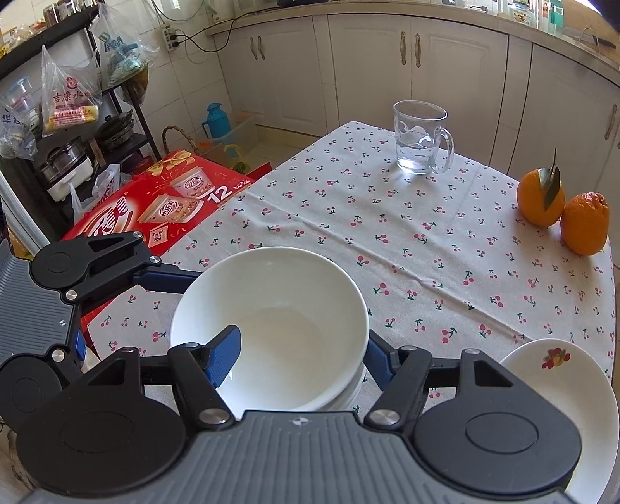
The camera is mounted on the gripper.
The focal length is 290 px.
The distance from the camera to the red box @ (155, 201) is 19.6 inches.
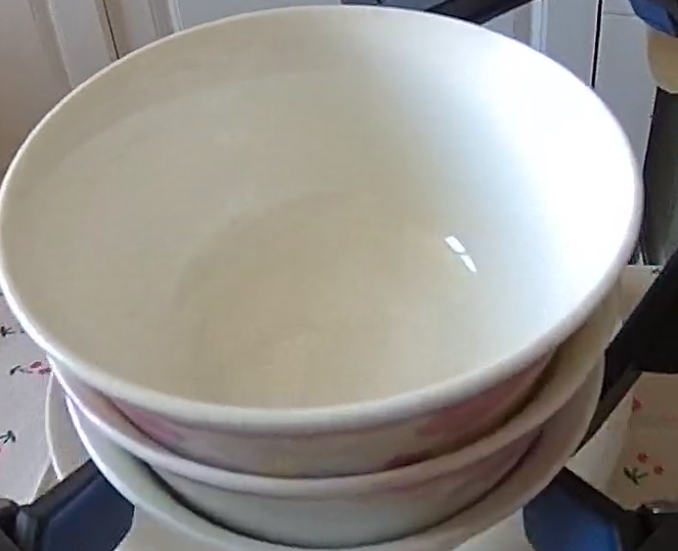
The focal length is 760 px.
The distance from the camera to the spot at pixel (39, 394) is 11.3 inches.
